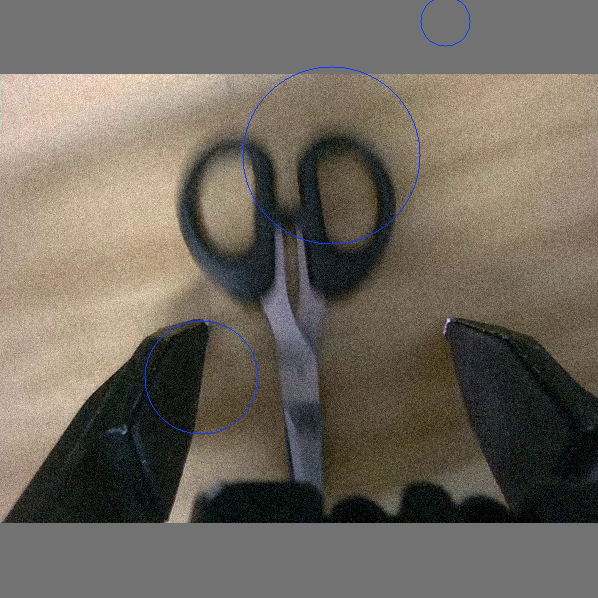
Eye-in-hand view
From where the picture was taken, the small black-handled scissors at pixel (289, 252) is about 4.4 in away.
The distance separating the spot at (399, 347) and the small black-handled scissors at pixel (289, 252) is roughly 1.7 in.
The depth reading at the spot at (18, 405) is 4.2 in.
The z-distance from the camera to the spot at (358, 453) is 3.9 in.
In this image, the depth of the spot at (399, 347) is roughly 4.2 in.
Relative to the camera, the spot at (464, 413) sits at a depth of 3.9 in.
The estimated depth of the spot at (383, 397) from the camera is 4.0 in.
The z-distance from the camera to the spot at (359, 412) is 4.0 in.
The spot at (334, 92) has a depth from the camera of 4.8 in.
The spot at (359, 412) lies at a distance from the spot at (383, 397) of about 0.3 in.
